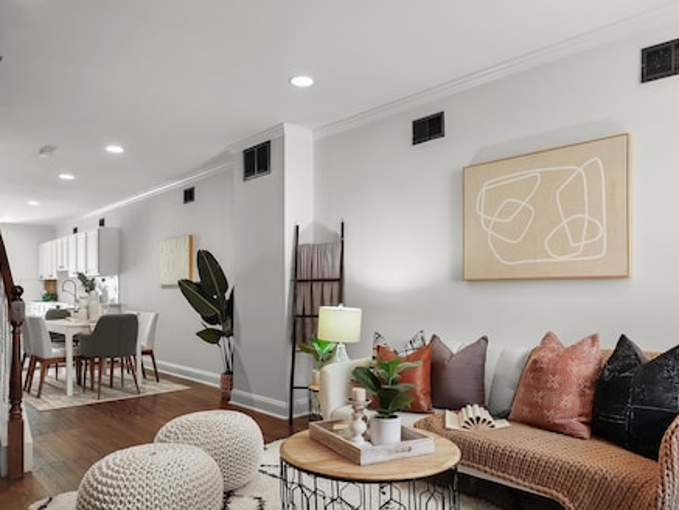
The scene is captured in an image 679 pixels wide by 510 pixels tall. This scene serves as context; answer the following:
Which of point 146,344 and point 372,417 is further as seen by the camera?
point 146,344

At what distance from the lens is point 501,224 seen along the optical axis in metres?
3.45

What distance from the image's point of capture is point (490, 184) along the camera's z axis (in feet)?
11.6

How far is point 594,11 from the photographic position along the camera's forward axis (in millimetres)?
2918

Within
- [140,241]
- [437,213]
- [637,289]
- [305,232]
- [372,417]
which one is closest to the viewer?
[372,417]

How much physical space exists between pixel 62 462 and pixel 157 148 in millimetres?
3224

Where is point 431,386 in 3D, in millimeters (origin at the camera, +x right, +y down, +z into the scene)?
(548, 794, 3181)

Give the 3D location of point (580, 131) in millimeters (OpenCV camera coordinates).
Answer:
(1387, -705, 3185)

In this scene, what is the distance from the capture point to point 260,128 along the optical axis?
480cm

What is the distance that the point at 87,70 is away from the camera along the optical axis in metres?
3.57

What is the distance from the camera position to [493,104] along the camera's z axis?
11.9 ft

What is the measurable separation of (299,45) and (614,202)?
2.00 metres

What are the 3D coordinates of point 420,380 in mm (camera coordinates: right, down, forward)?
(473, 741, 3116)

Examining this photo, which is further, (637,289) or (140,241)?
(140,241)

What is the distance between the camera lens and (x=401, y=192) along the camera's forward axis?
4125 mm

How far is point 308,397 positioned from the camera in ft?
15.5

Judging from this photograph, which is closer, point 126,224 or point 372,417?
point 372,417

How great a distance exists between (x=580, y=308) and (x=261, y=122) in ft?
9.63

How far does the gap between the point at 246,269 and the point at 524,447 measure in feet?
10.8

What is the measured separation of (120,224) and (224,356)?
3.94 m

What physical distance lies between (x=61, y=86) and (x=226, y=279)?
7.74 feet

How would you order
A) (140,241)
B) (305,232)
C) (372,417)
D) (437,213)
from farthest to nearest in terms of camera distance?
(140,241), (305,232), (437,213), (372,417)

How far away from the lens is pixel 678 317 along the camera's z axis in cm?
278
